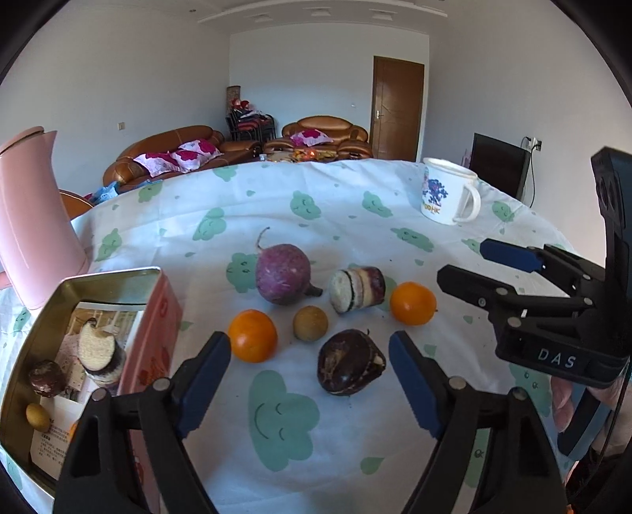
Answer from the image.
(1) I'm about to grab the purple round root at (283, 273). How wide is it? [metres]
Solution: 0.046m
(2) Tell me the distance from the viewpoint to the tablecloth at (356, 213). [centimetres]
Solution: 36.5cm
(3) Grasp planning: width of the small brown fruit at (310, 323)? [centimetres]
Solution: 2.6cm
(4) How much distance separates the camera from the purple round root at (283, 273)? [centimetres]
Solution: 18.2cm
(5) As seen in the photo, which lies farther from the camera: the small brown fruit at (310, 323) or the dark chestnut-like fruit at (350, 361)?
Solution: The small brown fruit
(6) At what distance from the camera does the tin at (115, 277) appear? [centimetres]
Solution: 17.0cm
